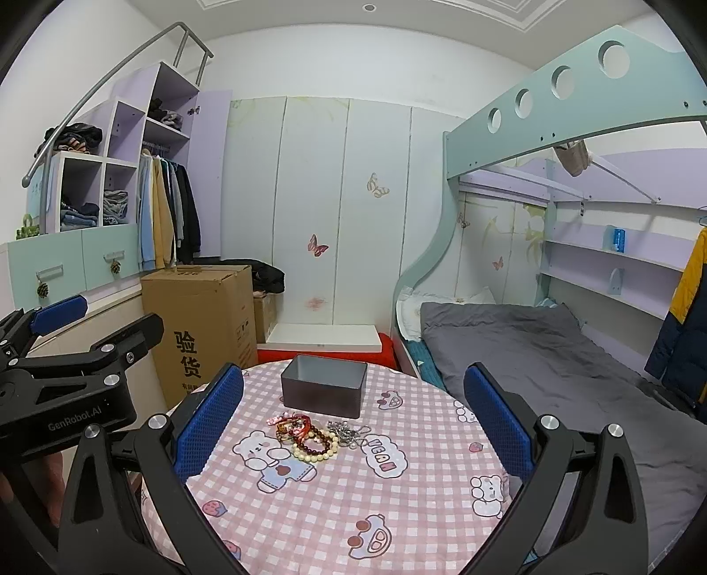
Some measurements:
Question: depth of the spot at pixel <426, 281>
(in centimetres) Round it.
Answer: Looks like 169 cm.

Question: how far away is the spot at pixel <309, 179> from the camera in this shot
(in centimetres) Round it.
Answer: That's 152 cm.

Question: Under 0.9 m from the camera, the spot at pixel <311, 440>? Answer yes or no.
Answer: yes

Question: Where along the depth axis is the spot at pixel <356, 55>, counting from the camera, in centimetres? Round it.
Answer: Around 134 cm.

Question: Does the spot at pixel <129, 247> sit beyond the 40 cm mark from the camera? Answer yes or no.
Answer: yes

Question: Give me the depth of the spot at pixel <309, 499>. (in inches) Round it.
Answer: The depth is 10 in.

